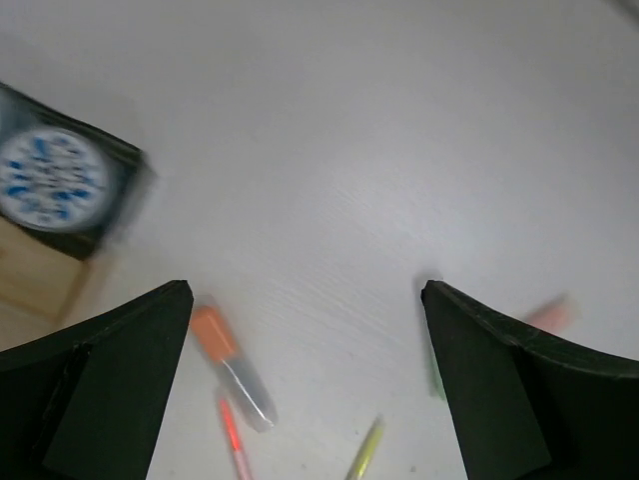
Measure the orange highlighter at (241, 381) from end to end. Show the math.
Physical span ≈ 12.5 cm
Opposite edges: (197, 309), (269, 428)
Span in the image = √((269 − 197)² + (428 − 309)²) = 139 px
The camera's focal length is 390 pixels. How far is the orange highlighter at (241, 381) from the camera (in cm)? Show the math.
Distance = focal length × physical span ÷ span in the image = 390 × 12.5 ÷ 139 = 35.1 cm
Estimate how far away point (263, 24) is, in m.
0.325
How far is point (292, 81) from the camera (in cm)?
33.2
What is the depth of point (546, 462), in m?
0.073
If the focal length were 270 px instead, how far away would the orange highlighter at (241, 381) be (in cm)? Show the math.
Distance = focal length × physical span ÷ span in the image = 270 × 12.5 ÷ 139 = 24.3 cm
